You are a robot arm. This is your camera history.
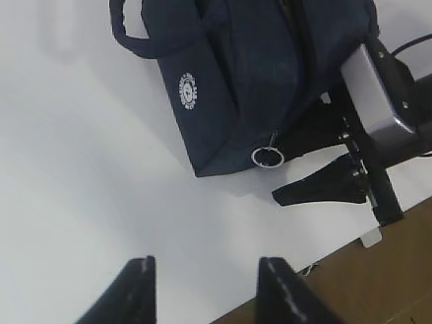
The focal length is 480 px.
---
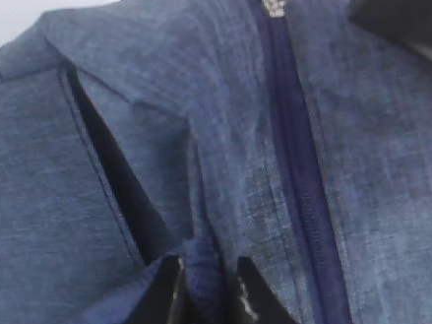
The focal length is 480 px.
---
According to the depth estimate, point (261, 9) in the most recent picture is 5 in from the camera.
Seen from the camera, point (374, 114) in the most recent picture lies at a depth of 5 in.
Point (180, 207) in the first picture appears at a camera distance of 20 in.
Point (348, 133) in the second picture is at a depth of 5 in.
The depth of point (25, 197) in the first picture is 19 in.
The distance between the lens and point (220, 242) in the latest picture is 4 in.
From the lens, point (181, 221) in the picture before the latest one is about 19 in away.
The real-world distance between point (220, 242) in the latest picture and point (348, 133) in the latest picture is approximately 2 in.
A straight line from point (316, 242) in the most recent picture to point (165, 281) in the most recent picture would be 2 in long.
